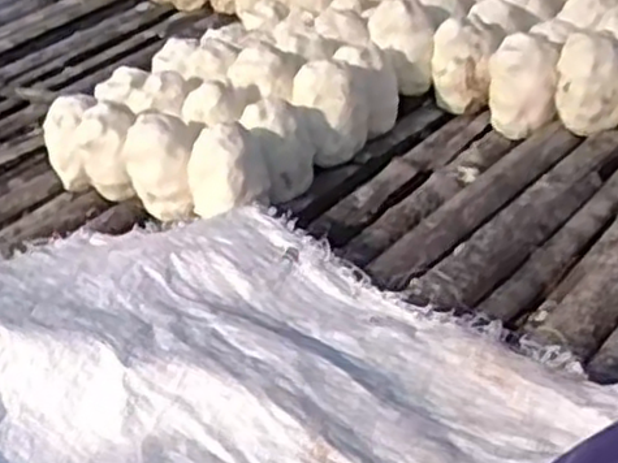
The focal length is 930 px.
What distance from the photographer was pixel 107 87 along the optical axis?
1080mm

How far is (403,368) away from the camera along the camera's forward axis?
75.0cm

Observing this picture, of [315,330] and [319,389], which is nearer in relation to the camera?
[319,389]

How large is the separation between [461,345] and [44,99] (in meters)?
0.728

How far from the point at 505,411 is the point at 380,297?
159 mm

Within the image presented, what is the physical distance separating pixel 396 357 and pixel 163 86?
1.455 feet

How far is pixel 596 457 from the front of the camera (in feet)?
0.949

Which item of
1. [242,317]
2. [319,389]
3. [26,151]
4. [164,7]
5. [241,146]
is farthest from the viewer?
[164,7]

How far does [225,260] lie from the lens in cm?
83.9

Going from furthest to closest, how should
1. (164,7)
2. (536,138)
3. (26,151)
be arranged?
(164,7), (26,151), (536,138)

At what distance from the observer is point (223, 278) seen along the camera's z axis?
0.828 meters

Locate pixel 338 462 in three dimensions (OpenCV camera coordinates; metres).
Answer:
(0.021, 0.166, 0.671)

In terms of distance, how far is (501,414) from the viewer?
0.697m

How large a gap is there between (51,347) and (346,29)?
1.781ft

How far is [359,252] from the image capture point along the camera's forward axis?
902mm

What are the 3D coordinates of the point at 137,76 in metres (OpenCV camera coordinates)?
(-0.196, -0.178, 1.069)

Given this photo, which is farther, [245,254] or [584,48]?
[584,48]

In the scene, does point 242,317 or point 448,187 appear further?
point 448,187

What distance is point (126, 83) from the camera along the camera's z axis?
3.521 feet

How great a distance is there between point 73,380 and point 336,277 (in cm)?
24.0

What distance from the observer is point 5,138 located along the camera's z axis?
119.6 centimetres

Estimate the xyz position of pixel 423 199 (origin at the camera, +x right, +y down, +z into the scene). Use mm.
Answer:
(118, -33, 962)

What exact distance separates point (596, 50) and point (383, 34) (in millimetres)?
242
